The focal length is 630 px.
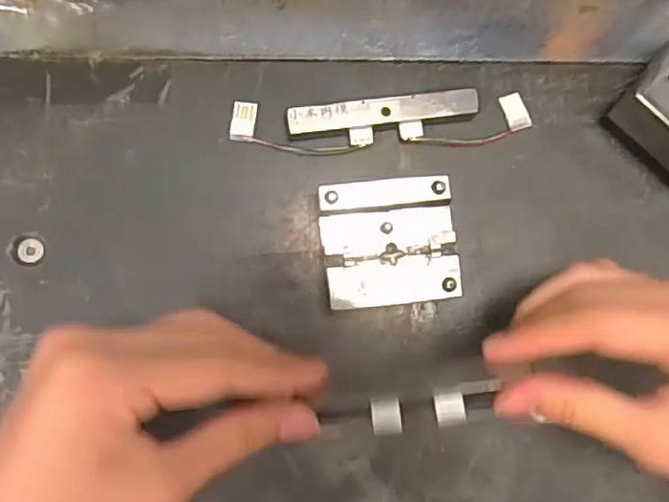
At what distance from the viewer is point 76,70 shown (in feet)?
1.063

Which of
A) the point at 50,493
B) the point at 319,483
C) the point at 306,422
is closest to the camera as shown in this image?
the point at 50,493

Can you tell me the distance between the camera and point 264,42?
1.076ft

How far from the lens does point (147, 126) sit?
32.3 centimetres

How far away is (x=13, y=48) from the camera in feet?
1.068

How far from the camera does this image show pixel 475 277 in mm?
325

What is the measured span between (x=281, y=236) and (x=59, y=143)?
11.7cm

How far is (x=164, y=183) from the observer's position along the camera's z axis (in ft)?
1.057

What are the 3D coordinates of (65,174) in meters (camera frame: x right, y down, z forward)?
(-0.131, -0.038, 0.320)

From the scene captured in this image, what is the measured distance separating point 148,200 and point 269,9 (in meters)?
0.117

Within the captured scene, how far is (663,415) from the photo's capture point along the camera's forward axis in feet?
0.735

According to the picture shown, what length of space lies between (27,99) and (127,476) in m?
0.201

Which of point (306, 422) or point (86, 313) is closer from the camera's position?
point (306, 422)

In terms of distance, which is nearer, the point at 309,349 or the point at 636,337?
the point at 636,337

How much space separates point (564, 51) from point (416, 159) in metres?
0.105

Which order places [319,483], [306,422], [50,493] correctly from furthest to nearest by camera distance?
[319,483]
[306,422]
[50,493]

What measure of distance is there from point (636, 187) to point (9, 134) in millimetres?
324

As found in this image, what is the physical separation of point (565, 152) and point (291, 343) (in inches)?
6.97

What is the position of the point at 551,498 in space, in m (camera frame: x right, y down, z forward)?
(0.112, 0.127, 0.317)

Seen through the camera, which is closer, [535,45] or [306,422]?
[306,422]

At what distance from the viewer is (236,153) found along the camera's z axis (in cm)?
32.3

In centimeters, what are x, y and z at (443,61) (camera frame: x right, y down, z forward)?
(5.9, -10.2, 33.5)

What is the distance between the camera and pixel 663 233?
331mm
